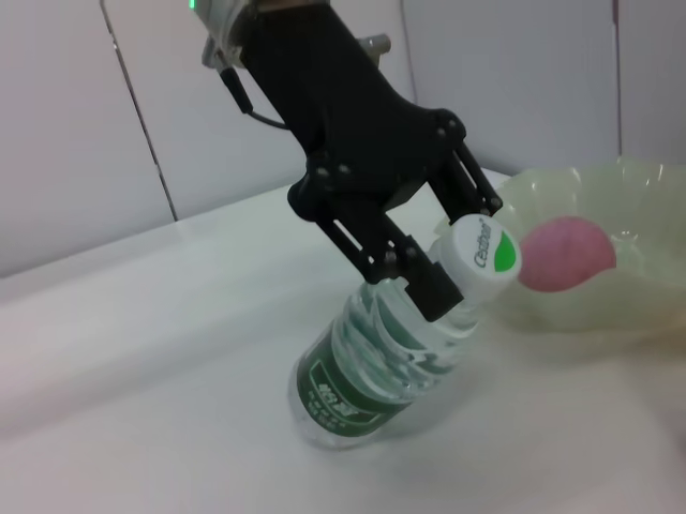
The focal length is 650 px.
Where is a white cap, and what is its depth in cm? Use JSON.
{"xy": [477, 252], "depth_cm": 28.0}
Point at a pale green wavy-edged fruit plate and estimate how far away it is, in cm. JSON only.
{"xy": [635, 198], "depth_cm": 52.9}
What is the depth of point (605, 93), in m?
0.565
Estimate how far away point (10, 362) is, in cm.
56.4
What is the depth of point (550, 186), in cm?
55.7
